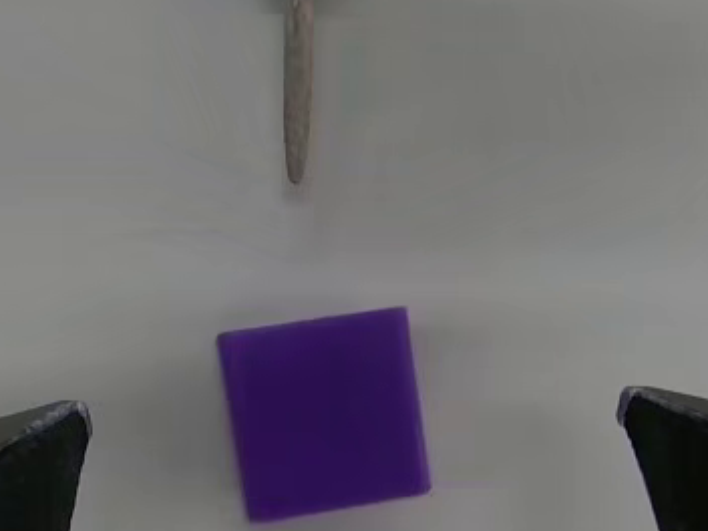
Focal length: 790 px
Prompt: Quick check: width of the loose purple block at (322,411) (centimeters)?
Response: around 2.9 cm

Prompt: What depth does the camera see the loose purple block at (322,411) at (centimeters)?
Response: around 11.8 cm

